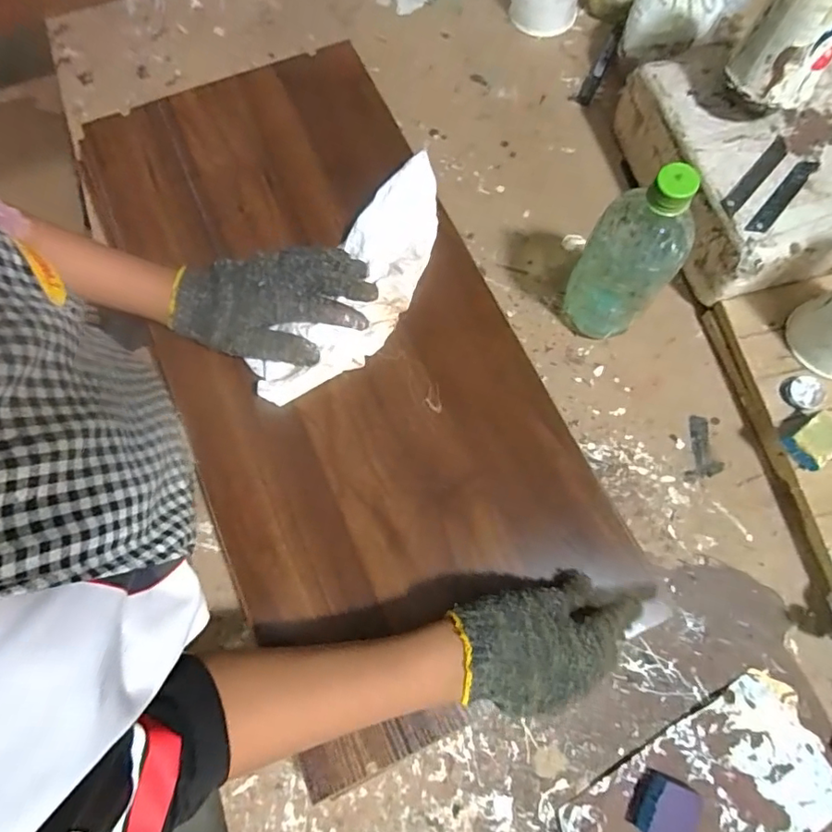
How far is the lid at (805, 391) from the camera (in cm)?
50.0
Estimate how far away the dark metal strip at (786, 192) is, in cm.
48.7
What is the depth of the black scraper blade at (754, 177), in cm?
49.7
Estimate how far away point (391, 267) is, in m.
0.478
